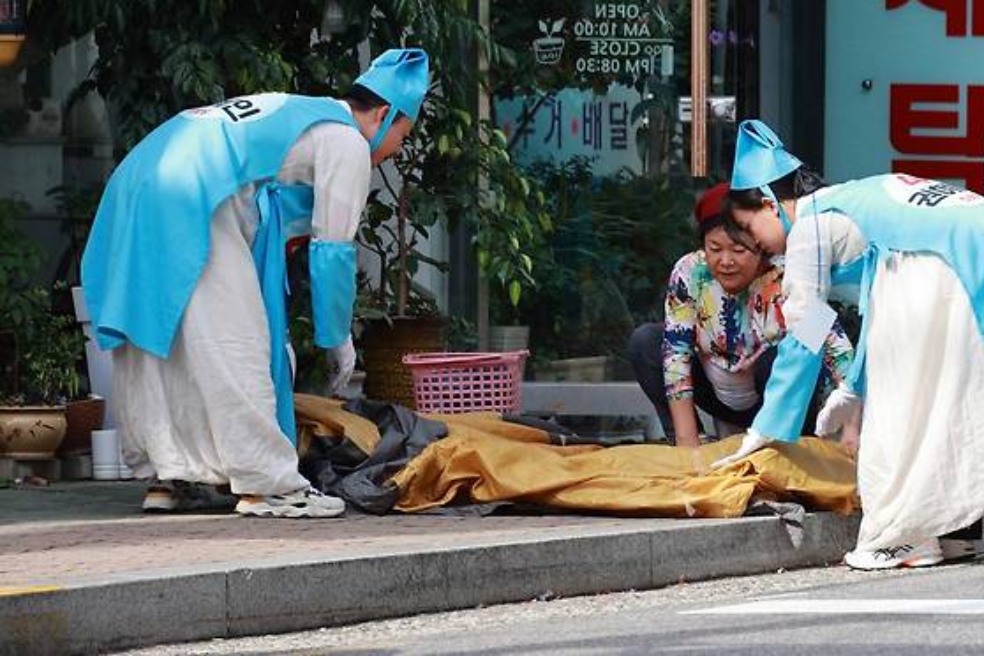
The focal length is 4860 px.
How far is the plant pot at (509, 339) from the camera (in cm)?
2194.8
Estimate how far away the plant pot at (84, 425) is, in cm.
1789.4
